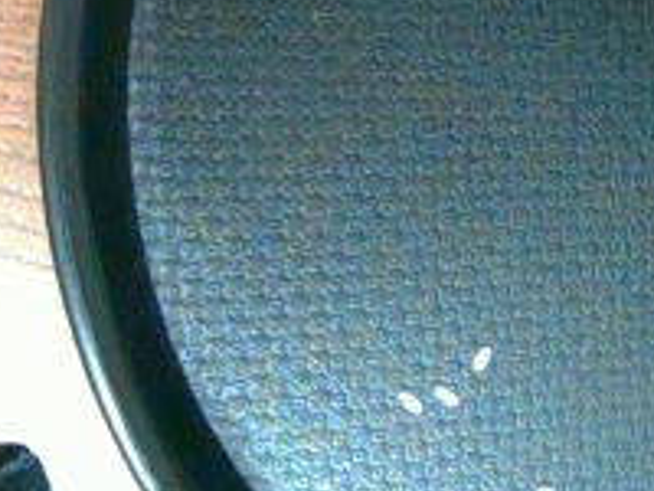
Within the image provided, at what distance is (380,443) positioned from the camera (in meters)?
0.27

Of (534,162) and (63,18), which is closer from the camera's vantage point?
(63,18)

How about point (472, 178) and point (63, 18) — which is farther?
point (472, 178)

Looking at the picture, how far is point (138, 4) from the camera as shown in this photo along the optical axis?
24.9 centimetres

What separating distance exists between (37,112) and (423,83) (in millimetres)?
86

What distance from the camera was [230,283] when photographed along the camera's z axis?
0.26 m

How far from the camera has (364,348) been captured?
0.26m

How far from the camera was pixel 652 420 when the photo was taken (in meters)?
0.28

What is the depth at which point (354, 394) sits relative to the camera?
26.5 centimetres

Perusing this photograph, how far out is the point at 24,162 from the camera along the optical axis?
25.3 cm

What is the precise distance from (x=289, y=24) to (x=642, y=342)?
0.398 feet

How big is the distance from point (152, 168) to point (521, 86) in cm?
9.0

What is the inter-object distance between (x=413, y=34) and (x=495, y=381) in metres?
0.09

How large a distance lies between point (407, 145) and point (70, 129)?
76 mm

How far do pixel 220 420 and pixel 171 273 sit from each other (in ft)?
0.12

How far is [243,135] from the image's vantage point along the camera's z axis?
10.05 inches

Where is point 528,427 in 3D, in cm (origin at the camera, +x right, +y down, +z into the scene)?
(5.1, 4.6, 27.1)

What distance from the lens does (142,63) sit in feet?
0.82

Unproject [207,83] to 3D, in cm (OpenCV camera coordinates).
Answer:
(-2.6, -3.8, 25.3)

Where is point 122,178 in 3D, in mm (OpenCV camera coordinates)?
(-44, -16, 251)
